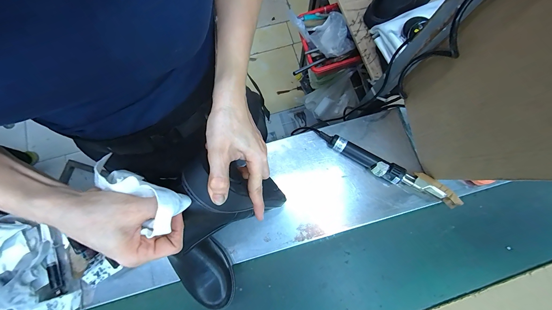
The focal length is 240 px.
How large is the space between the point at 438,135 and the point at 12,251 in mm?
886

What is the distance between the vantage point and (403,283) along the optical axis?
1.663 feet

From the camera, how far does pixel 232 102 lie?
0.810ft

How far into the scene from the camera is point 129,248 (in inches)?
8.63

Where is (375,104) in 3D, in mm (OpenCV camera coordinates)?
(261, -134, 618)

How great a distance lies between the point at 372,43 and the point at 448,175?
1.384 ft

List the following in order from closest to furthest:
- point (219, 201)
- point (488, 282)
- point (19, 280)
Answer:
point (219, 201)
point (19, 280)
point (488, 282)

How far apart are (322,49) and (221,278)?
0.67 meters

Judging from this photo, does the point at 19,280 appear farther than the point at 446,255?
No

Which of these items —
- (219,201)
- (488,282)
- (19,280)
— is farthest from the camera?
(488,282)

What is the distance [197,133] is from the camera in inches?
13.62

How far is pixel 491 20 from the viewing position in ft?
1.06

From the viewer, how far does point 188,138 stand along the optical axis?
0.34m

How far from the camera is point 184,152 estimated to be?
341 mm

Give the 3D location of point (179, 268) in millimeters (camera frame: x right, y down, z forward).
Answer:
(-179, 210, 437)

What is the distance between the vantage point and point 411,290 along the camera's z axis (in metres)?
0.50

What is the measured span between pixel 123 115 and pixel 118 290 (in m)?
0.40

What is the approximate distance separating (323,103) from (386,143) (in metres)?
0.39

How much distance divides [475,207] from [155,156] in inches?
26.46

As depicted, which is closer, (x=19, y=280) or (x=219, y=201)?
(x=219, y=201)

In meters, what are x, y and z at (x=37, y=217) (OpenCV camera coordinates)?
(-0.207, 0.054, 0.204)

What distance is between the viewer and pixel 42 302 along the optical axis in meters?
0.44

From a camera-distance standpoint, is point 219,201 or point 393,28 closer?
point 219,201
